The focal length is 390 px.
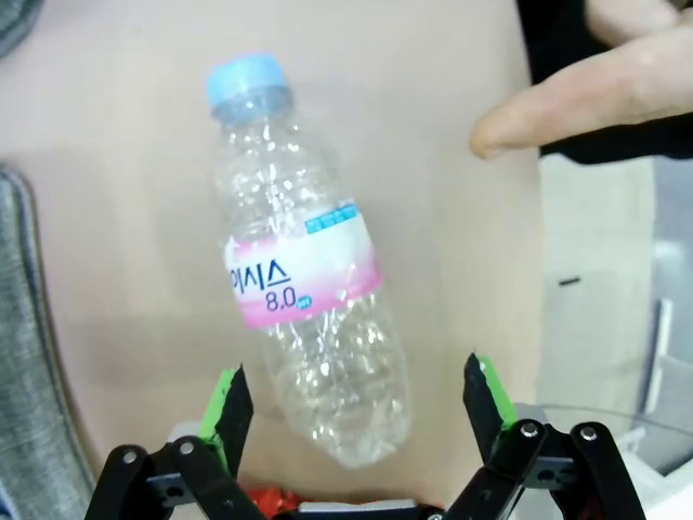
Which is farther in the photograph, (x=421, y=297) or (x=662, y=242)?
(x=662, y=242)

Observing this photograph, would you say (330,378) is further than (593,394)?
No

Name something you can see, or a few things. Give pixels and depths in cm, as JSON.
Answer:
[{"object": "bottle", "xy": [309, 272], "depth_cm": 13.0}]

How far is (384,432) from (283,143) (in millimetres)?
120

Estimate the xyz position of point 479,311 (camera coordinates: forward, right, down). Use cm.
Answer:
(19.4, 6.9, 2.2)

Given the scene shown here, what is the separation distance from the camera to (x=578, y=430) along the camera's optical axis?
0.09 meters

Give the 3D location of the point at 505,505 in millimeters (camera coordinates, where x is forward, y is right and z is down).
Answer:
(68, 34, 50)

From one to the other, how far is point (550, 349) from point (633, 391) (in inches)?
20.26

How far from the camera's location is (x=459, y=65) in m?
0.18

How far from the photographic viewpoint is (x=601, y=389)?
1.18 meters

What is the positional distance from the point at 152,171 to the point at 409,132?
125 millimetres

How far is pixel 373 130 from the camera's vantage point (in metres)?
0.18

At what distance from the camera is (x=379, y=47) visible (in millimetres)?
174

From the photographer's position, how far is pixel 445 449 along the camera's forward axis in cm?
20.3

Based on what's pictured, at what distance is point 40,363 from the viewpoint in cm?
15.9

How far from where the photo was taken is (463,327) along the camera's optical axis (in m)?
0.20

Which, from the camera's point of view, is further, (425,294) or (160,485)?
(425,294)

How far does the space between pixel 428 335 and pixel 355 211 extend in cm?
8.4
